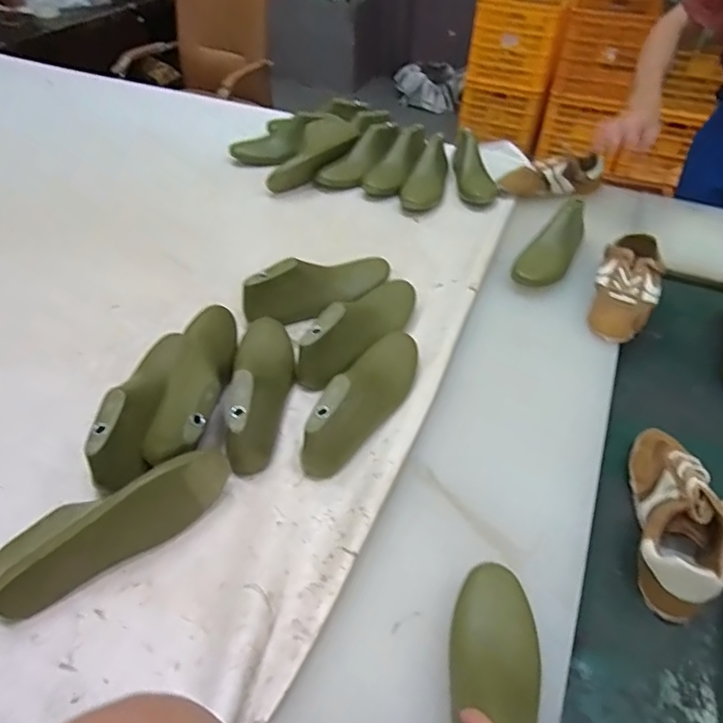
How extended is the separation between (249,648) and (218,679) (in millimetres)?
35

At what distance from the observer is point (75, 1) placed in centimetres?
219.1

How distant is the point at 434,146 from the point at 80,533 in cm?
98.4

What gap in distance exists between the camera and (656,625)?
0.600 m

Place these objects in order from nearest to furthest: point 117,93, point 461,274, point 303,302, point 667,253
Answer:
1. point 303,302
2. point 461,274
3. point 667,253
4. point 117,93

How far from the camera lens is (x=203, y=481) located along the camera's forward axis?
23.98 inches

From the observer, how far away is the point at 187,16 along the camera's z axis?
223.1 centimetres

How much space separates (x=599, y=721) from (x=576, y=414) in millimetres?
349

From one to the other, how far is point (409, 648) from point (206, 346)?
44.8 centimetres

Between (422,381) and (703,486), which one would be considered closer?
(703,486)

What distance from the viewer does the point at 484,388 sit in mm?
756

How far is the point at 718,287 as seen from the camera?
1016mm

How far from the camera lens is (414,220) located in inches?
43.21

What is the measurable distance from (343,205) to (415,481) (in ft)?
2.260

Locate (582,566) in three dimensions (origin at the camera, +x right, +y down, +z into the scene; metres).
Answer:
(0.238, 0.220, 0.591)

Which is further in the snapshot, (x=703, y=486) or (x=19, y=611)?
(x=703, y=486)

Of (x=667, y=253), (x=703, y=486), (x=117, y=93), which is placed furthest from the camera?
(x=117, y=93)

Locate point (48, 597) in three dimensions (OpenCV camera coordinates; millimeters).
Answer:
(-308, 232, 540)

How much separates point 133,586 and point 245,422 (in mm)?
203

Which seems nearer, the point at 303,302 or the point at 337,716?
the point at 337,716

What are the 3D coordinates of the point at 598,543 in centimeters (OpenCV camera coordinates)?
(28.6, 22.0, 66.2)

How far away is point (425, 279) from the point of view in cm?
94.4

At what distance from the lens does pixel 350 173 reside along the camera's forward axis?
46.21 inches
